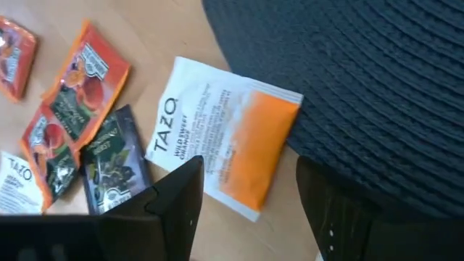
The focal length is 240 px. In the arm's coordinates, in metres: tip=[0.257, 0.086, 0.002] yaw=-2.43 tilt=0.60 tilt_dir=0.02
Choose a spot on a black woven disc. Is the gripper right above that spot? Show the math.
Black woven disc: pixel (362, 80)
Going straight down, the gripper lands at: (260, 167)
Error right in the picture ≈ 0.045 m
Error up in the picture ≈ 0.039 m
Picture right, in the arm's axes = (cos(yaw), sin(yaw)) = (cos(-2.43), sin(-2.43)) = (-0.757, -0.653)
Picture up, in the arm's axes = (-sin(yaw), cos(yaw)) = (0.653, -0.757)
Move = error right × picture right + error up × picture up = 0.045 × (-0.757, -0.653) + 0.039 × (0.653, -0.757) = (-0.009, -0.059) m
Goal = tip + move = (0.257, 0.086) + (-0.009, -0.059) = (0.248, 0.027) m
Length of the move = √((-0.009)² + (-0.059)²) = 0.060 m
Lined up (within 0.02 m)? 0.060 ≥ 0.02, so no
